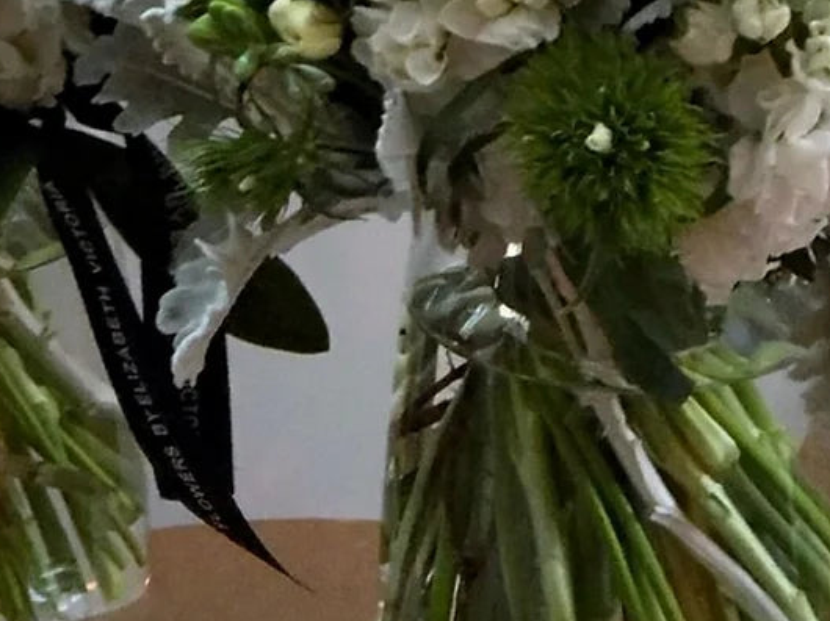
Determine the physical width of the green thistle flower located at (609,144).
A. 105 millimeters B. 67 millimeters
B
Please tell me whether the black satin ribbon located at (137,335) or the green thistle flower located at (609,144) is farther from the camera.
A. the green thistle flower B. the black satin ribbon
B
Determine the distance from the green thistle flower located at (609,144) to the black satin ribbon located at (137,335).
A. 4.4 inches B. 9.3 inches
B
